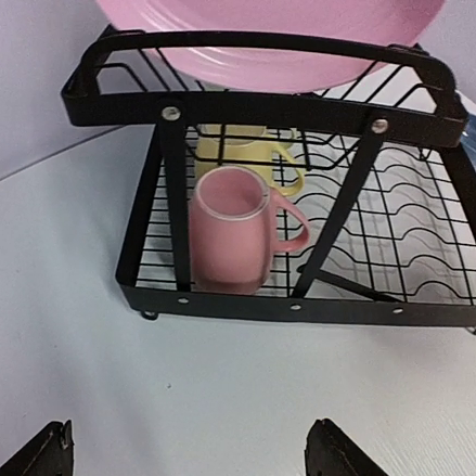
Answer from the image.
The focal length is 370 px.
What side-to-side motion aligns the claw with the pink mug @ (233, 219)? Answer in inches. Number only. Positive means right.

+1.2

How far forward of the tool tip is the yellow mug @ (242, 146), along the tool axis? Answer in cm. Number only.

25.7

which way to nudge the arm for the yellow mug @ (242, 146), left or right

right

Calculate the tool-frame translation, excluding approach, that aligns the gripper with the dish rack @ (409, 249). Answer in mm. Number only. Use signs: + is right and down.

(+248, +67)

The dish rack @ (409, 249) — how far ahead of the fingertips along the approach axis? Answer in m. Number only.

0.276

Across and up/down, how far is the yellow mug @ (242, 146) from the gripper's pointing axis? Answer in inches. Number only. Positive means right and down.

(+1.7, -1.6)

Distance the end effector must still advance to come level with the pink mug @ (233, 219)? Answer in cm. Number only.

18.6

